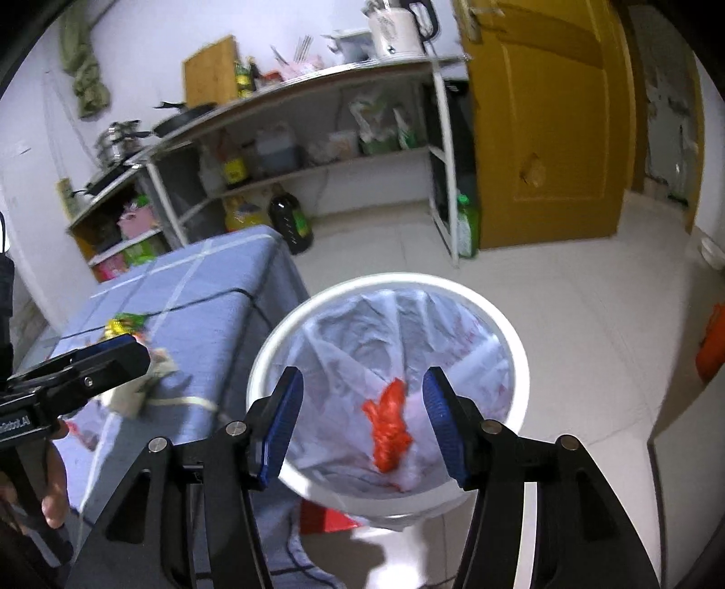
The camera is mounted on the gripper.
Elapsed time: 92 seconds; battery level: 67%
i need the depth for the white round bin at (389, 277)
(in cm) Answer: 31.2
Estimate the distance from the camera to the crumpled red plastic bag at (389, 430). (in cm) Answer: 29.7
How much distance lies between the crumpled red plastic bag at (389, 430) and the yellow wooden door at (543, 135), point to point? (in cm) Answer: 104.0
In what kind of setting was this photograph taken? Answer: It was taken indoors, in a kitchen-like room with a pale tiled floor.
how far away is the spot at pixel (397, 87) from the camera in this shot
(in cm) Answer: 87.4
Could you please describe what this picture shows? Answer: The picture shows a gripper positioned above a round, lined bin holding a crumpled red item, with a cloth-covered table, cluttered shelves and a yellow door nearby.
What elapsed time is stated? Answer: The stated elapsed time is 92 seconds.
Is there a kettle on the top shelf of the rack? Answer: Yes, there is.
